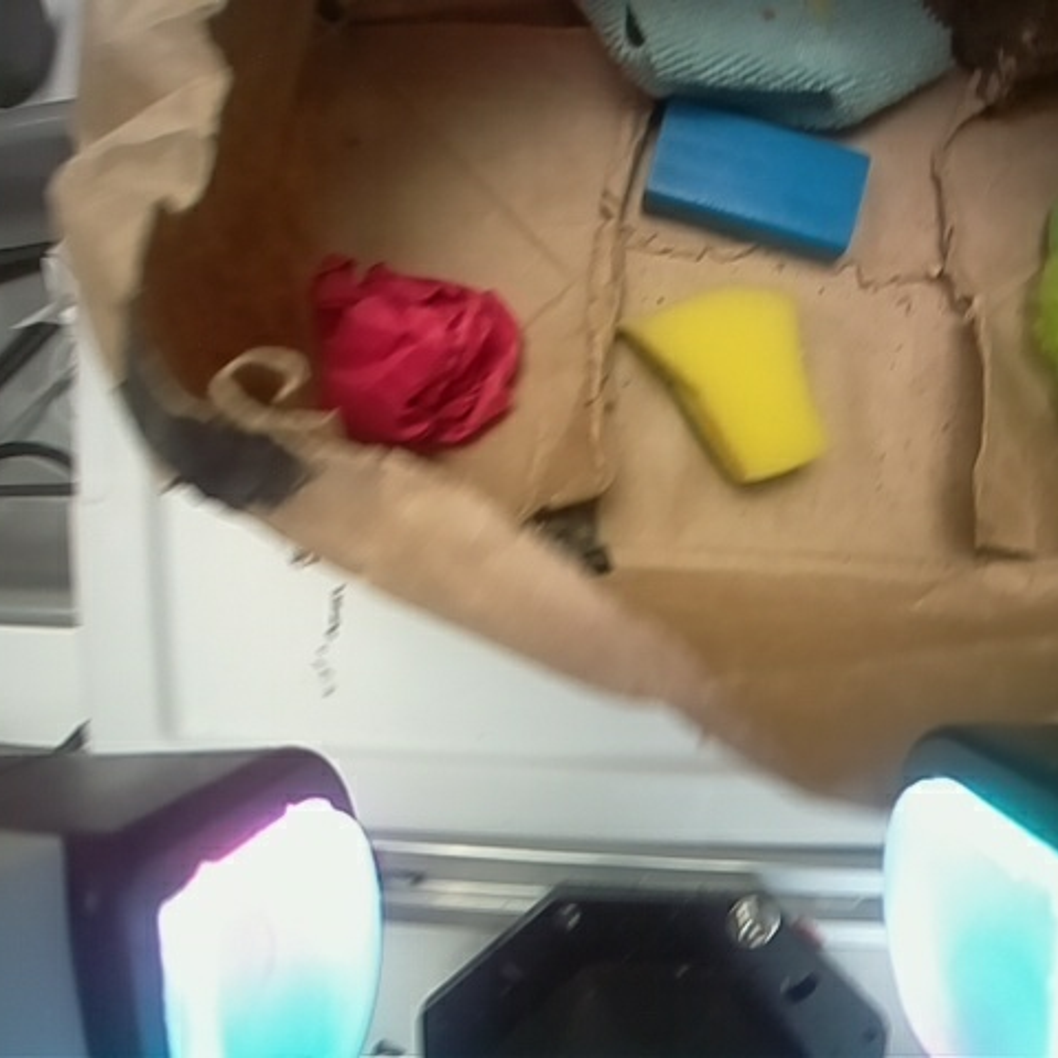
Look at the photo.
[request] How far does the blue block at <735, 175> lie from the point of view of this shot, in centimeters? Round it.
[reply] 21
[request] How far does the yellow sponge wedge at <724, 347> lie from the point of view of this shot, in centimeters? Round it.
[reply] 20
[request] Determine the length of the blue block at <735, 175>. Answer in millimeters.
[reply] 62
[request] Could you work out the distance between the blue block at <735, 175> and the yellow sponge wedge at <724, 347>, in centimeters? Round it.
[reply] 5
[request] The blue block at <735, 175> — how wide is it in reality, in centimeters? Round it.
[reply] 3
